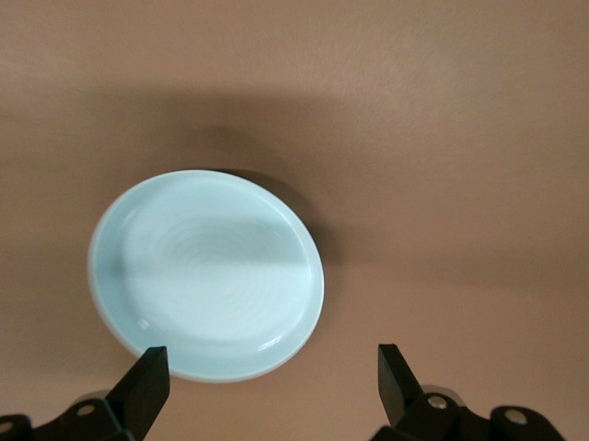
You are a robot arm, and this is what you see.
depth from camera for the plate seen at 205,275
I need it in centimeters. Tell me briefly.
The plate seen at 205,275 is at a depth of 29 cm.
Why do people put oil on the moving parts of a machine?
Oil reduces friction between the parts, so they move smoothly and wear out more slowly.
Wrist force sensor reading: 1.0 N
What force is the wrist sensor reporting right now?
The wrist sensor is reporting 1.0 N.
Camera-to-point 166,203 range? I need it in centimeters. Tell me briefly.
Seen from the camera, point 166,203 lies at a depth of 27 cm.
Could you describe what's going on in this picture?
A round, pale blue dish sits on a plain brownish surface, with soft shadows around it. Two dark gripper fingers reach in from the bottom of the view, and nothing is held between them.
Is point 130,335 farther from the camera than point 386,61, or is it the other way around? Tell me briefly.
Ranking point 130,335 and point 386,61 by depth, the farther comes out as point 130,335.
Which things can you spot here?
I can see a pale blue plate, a plain tan-brown surface and two black gripper fingers.
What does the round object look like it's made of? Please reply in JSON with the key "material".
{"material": "smooth, glossy plastic or ceramic"}
